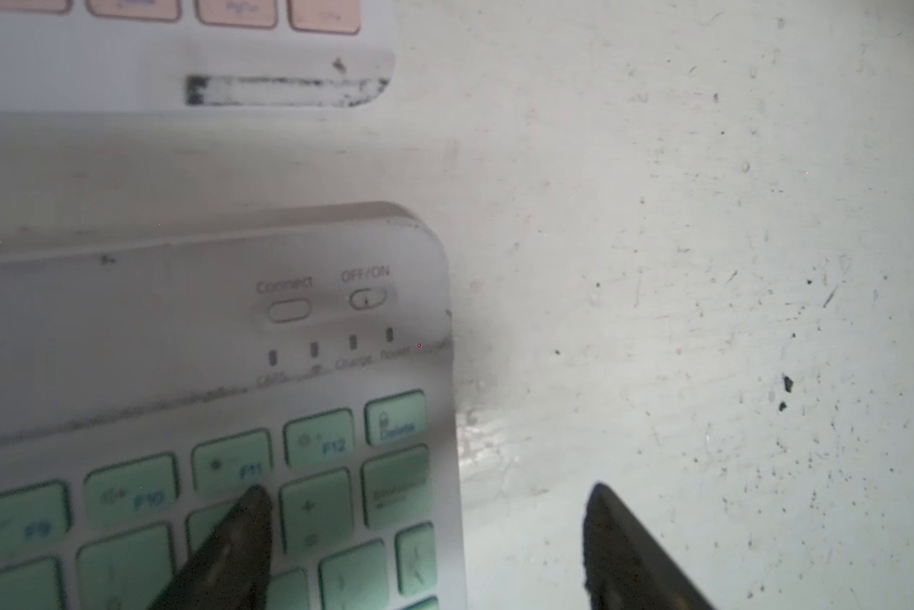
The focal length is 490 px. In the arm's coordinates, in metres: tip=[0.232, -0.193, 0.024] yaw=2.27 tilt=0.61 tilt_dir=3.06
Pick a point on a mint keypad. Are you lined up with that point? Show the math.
Mint keypad: pixel (35, 543)
Going straight down, the gripper lands at: (412, 493)
Error right in the image ≈ -0.063 m
Error up in the image ≈ 0.007 m, after correcting for the viewing angle (in raw pixels, the point is below the landing spot)
Image right, in the arm's axes = (cos(yaw), sin(yaw)) = (cos(2.27), sin(2.27)) = (-0.644, 0.765)
Image up, in the arm's axes = (-sin(yaw), cos(yaw)) = (-0.765, -0.644)
Move = error right × image right + error up × image up = -0.063 × (-0.644, 0.765) + 0.007 × (-0.765, -0.644) = (0.035, -0.053) m
Target = tip + move = (0.232, -0.193) + (0.035, -0.053) = (0.267, -0.246) m
Length of the move = √(0.035² + (-0.053)²) = 0.064 m
Lined up (within 0.02 m)? 0.064 ≥ 0.02, so no
